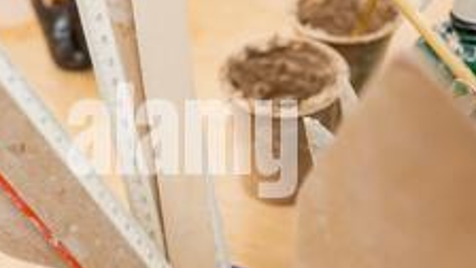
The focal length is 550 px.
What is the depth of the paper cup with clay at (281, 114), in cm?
47.7
